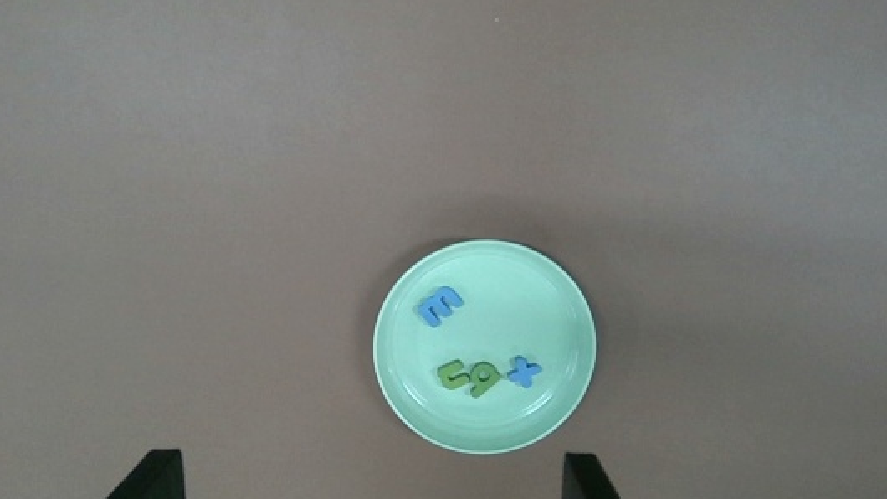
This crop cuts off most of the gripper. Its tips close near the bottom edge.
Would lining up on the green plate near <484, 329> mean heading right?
yep
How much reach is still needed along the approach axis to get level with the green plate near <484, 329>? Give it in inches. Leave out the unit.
17.1
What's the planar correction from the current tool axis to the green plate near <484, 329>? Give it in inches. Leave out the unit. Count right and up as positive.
(3.0, -2.1)
